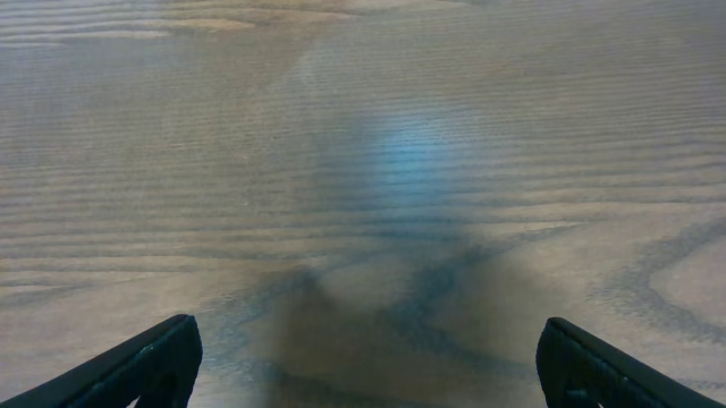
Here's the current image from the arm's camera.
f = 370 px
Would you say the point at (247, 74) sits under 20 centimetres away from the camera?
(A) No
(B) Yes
A
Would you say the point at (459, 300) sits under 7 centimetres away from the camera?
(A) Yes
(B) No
B
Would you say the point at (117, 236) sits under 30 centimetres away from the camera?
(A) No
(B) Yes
B
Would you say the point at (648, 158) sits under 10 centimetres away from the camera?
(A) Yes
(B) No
B
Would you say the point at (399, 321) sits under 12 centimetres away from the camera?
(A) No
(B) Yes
A
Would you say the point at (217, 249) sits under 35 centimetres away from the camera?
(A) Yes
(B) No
A
